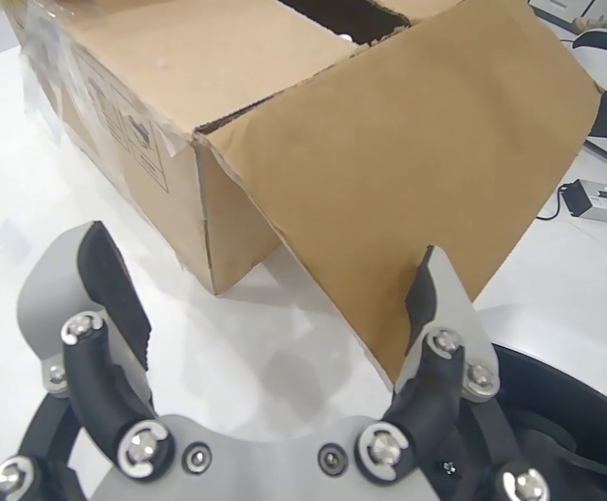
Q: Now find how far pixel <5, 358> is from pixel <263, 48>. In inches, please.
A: 10.4 inches.
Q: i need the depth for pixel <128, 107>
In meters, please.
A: 0.139 meters.
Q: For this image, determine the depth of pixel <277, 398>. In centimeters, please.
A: 22.7 centimeters.
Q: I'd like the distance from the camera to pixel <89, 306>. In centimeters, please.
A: 7.8 centimeters.
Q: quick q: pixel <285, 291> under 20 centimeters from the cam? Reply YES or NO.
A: NO.
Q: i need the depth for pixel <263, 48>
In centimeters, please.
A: 15.3 centimeters.
